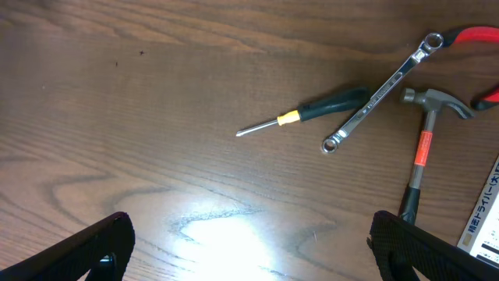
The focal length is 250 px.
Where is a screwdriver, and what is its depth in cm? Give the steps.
Location: (352, 97)
Endpoints: (239, 136), (369, 93)
Apparent size = √((369 - 239)² + (136 - 93)²) = 137 px
Physical size ≈ 14.7 cm
Distance from the camera = focal length × physical size / apparent size = 250 × 14.7 / 137 = 26.8 cm
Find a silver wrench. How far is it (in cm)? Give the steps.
Location: (432, 43)
Endpoints: (322, 149), (440, 34)
Apparent size = √((440 - 322)² + (149 - 34)²) = 165 px
Physical size ≈ 16.6 cm
Distance from the camera = focal length × physical size / apparent size = 250 × 16.6 / 165 = 25.2 cm
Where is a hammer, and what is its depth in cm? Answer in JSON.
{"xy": [432, 98], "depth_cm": 25.4}
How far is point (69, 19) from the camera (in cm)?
34.9
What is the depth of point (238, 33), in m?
0.305
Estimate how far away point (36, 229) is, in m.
0.339
